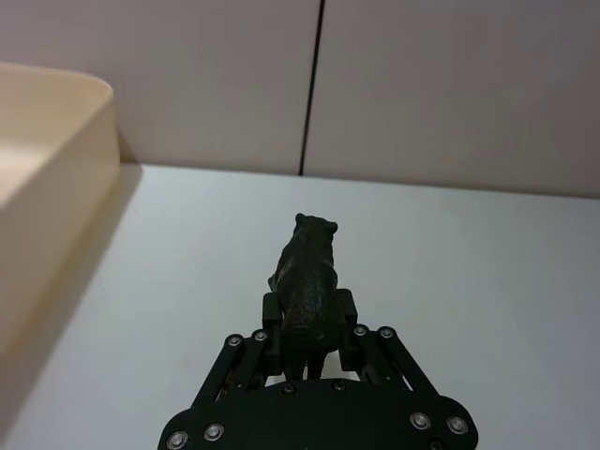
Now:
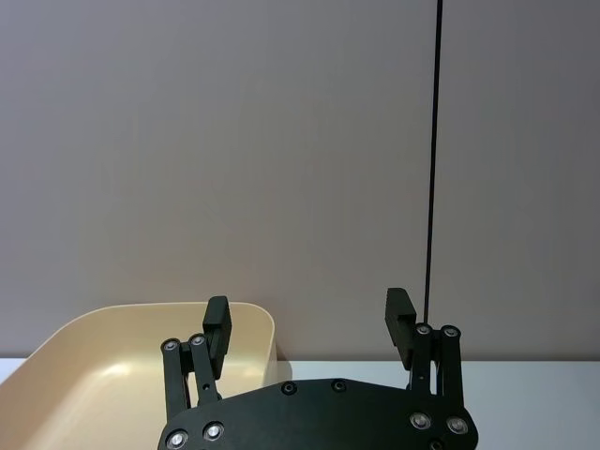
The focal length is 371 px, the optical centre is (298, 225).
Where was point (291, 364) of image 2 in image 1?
[144, 170]
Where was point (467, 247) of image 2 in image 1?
[362, 21]
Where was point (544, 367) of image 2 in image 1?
[417, 187]
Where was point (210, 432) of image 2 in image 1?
on the gripper
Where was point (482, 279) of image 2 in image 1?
[372, 70]
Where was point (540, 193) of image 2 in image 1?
out of view
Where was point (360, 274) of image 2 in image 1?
[232, 42]
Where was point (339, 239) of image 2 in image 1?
out of view
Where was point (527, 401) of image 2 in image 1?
[395, 211]
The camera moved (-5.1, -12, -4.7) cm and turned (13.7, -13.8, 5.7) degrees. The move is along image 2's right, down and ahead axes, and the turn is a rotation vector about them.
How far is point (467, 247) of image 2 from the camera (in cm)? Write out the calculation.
In image 1: (362, 21)
Lens distortion: small
Corrected for the turn = (362, 21) rotated by (-13.7, 13.8, -5.7) degrees = (432, 107)
Shift in y = 107 - 247 = -140 px
Pixels from centre = 107 - 225 = -118 px
Depth = (focal length * move down - pixels from centre * move ahead) / shift = (371 * (-12) - (-118) * (-4.7)) / (-140) = (-4452 - 554.6) / (-140) = -5006.6 / (-140) = 35.8 cm
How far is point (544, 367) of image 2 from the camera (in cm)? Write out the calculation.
In image 1: (417, 187)
Lens distortion: small
Corrected for the turn = (417, 187) rotated by (-13.7, 13.8, -5.7) degrees = (526, 259)
Shift in y = 259 - 367 = -108 px
Pixels from centre = 259 - 225 = 34 px
Depth = (focal length * move down - pixels from centre * move ahead) / shift = (371 * (-12) - 34 * (-4.7)) / (-108) = (-4452 - (-159.8)) / (-108) = -4292.2 / (-108) = 39.7 cm
